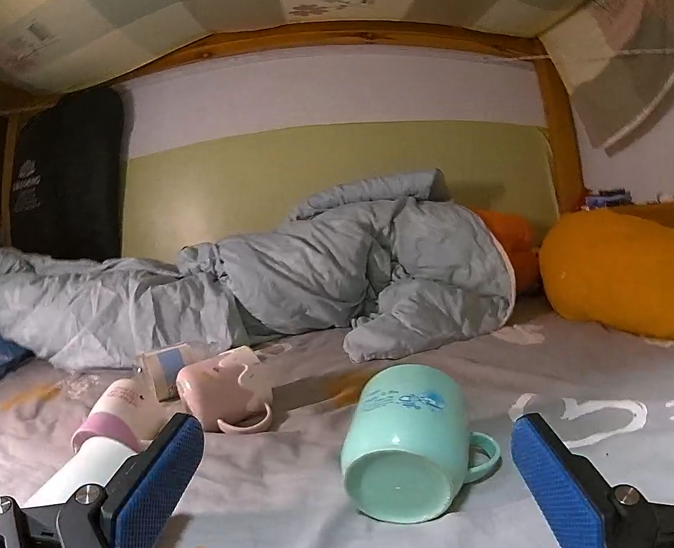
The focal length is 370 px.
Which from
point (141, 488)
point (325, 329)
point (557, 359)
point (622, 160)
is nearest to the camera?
point (141, 488)

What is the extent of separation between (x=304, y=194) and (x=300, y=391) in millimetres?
721

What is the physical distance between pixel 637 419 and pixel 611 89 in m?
0.968

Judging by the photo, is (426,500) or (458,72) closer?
(426,500)

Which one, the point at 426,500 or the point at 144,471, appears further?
the point at 426,500

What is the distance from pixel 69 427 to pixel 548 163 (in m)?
1.439

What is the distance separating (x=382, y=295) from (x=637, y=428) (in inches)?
23.85

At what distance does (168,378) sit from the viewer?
1.554 ft

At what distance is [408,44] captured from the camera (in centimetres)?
101.2

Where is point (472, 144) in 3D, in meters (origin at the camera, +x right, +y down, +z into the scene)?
(0.426, -0.422, 1.076)

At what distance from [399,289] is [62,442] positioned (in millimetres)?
632

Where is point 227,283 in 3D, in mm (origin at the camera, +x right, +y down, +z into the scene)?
(-220, 16, 719)

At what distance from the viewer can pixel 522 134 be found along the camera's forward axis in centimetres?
108.1

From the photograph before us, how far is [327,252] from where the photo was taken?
2.503 feet

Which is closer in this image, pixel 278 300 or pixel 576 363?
pixel 576 363

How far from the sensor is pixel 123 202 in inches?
40.57

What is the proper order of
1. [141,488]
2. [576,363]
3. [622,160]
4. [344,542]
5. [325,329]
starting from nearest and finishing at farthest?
[141,488] < [344,542] < [576,363] < [325,329] < [622,160]

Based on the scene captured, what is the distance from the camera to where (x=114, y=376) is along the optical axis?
56.1 cm

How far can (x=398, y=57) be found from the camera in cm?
103.7

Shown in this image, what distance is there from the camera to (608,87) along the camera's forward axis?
2.416ft

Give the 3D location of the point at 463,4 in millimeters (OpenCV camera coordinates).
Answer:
(333, -768, 786)

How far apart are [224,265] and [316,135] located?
20.65 inches

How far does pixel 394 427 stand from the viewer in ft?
0.672
